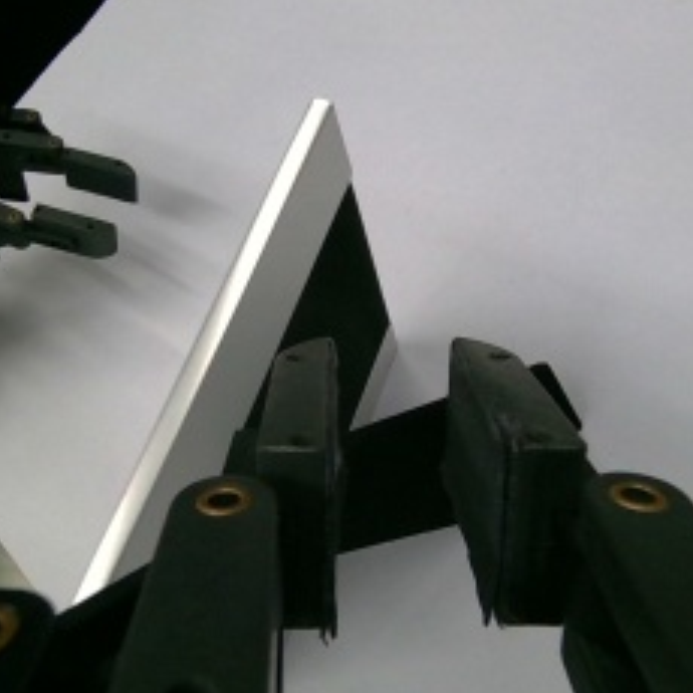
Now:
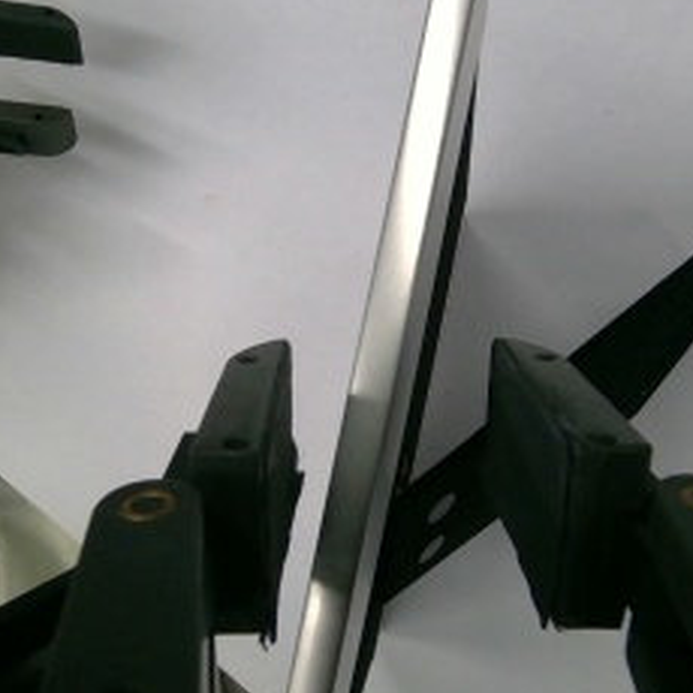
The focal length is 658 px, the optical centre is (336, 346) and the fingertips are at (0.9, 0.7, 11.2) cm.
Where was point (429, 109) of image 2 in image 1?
[282, 185]
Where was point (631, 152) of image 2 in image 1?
[525, 309]
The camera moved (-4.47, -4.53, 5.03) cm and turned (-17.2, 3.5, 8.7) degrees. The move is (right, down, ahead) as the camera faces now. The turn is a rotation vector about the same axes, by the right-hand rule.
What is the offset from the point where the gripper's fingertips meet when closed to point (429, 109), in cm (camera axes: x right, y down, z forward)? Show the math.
In image 1: (282, 185)
Lens distortion: small
Corrected for the turn = (282, 185) rotated by (17.2, -3.5, -8.7) degrees = (188, -35)
Parallax in x = 188 - 429 = -241 px
Pixels from centre = 188 - 336 = -148 px
Depth = (focal length * move right - pixels from centre * move ahead) / parallax = (658 * (-4.47) - (-148) * 5.03) / (-241) = (-2941.26 - (-744.44)) / (-241) = -2196.82 / (-241) = 9.1 cm
Right of the camera = (x - centre x) * depth / focal length = (429 - 336) * 9.1 / 658 = 1.3 cm
Down from the camera = (y - centre y) * depth / focal length = (109 - 346) * 9.1 / 658 = -3.3 cm
From the fingertips = (right, down, depth) - fingertips = (1.3, -3.3, 9.1) - (0.9, 0.7, 11.2) = (0.4, -4.0, -2.1) cm
Between the fingers? no
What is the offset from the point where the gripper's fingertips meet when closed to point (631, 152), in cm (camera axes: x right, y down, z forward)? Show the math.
In image 1: (525, 309)
Lens distortion: small
Corrected for the turn = (525, 309) rotated by (17.2, -3.5, -8.7) degrees = (470, 76)
Parallax in x = 470 - 631 = -161 px
Pixels from centre = 470 - 336 = 134 px
Depth = (focal length * move right - pixels from centre * move ahead) / parallax = (658 * (-4.47) - 134 * 5.03) / (-161) = (-2941.26 - 674.02) / (-161) = -3615.28 / (-161) = 22.5 cm
Right of the camera = (x - centre x) * depth / focal length = (631 - 336) * 22.5 / 658 = 10.1 cm
Down from the camera = (y - centre y) * depth / focal length = (152 - 346) * 22.5 / 658 = -6.6 cm
From the fingertips = (right, down, depth) - fingertips = (10.1, -6.6, 22.5) - (0.9, 0.7, 11.2) = (9.2, -7.3, 11.3) cm
Between the fingers? no
